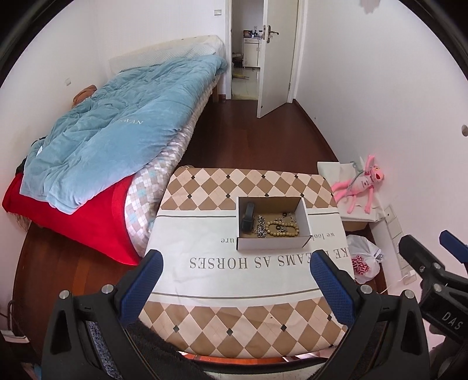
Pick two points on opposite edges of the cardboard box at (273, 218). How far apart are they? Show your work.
Real span ≈ 13.9 cm
Opposite edges: (273, 196), (274, 249)
Apparent span = √((274 − 273)² + (249 − 196)²) = 53 px
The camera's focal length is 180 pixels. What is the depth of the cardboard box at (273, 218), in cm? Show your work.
Depth = focal length × real span ÷ apparent span = 180 × 13.9 ÷ 53 = 47.2 cm
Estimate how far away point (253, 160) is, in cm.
137.6
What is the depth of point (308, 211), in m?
0.526
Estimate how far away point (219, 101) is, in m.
2.171
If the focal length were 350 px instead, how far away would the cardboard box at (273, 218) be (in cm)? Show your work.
Depth = focal length × real span ÷ apparent span = 350 × 13.9 ÷ 53 = 91.8 cm
